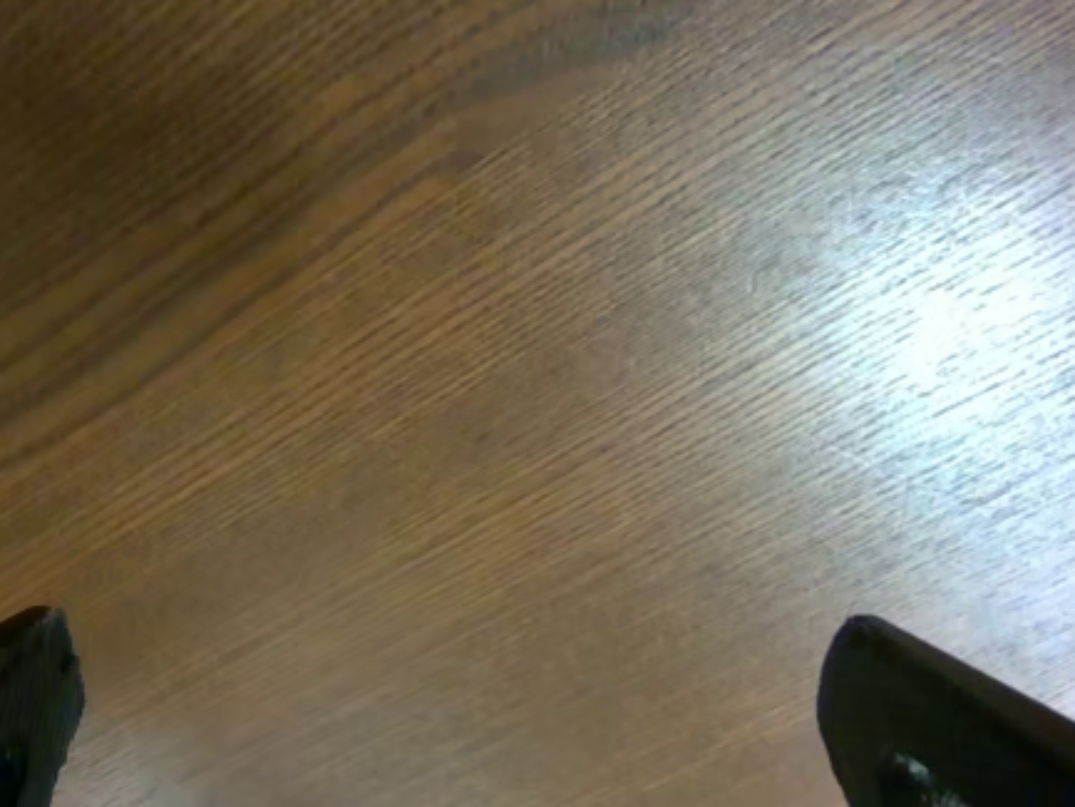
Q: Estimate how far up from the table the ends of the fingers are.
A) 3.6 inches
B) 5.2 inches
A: A) 3.6 inches
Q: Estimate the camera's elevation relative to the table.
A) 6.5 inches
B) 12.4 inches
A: A) 6.5 inches
